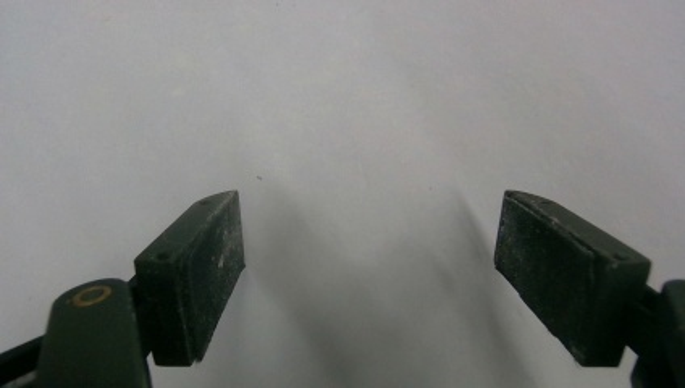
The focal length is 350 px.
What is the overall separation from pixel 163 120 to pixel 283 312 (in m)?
0.08

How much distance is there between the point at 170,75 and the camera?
0.404ft

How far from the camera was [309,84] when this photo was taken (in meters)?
0.12

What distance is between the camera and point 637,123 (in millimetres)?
119

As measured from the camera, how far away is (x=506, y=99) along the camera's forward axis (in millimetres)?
121

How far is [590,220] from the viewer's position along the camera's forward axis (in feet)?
0.37

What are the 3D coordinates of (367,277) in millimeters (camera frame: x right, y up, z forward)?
(8, -26, 109)

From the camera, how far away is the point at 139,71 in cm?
12.4

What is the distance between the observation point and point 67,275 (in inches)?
4.33

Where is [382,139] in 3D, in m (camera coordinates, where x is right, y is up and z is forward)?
(0.014, 0.019, 0.118)

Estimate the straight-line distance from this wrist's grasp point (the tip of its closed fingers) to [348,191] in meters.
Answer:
0.01

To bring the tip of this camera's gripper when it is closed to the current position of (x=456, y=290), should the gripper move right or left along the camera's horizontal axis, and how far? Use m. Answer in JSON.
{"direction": "right", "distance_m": 0.027}

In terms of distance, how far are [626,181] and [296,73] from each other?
117 mm

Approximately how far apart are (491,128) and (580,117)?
0.03 meters

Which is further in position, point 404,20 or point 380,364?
point 404,20

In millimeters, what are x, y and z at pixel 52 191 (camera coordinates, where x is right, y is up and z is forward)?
(-96, 1, 115)

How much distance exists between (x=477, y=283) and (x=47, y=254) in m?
0.14

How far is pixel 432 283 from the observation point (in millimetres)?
109

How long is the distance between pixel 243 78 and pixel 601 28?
0.13m

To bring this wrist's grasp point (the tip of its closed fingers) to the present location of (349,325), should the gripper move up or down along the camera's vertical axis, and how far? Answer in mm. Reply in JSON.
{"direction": "down", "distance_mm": 32}

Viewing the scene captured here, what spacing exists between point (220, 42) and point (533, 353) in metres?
0.15

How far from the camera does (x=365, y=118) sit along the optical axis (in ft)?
0.39

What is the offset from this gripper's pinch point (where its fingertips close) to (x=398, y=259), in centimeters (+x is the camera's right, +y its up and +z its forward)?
(0.9, -1.2, -0.2)
